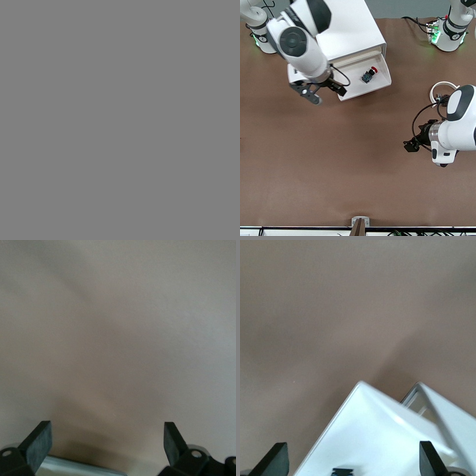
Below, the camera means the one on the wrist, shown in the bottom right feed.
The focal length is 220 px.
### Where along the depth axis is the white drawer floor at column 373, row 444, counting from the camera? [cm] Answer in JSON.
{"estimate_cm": 32.7}

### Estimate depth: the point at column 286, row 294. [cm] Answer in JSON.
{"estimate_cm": 41.3}

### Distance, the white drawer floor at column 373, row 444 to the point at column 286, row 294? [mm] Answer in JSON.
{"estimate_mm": 300}

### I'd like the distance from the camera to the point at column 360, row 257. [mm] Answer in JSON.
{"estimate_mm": 389}

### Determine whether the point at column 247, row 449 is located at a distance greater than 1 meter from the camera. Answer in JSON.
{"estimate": false}

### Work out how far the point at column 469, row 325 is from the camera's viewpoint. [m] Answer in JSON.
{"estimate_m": 0.419}

